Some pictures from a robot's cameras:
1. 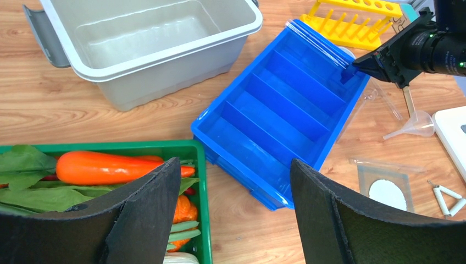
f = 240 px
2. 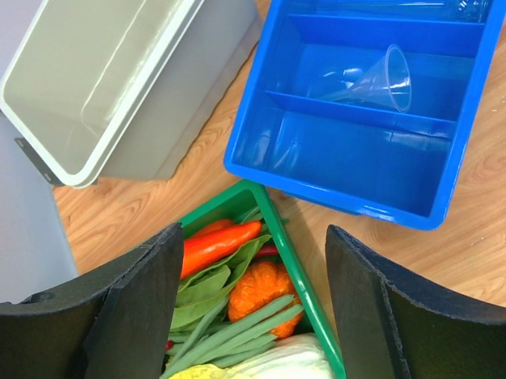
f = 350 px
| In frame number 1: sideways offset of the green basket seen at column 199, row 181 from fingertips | Left by 2.1 inches |
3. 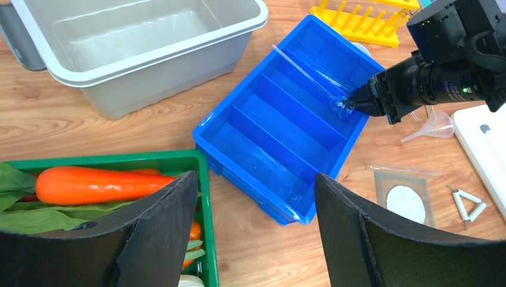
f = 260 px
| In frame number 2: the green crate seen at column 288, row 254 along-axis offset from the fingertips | 3.0 inches |
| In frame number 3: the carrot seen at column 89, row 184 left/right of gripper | Left |
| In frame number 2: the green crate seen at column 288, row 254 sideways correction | Right by 1.2 inches |
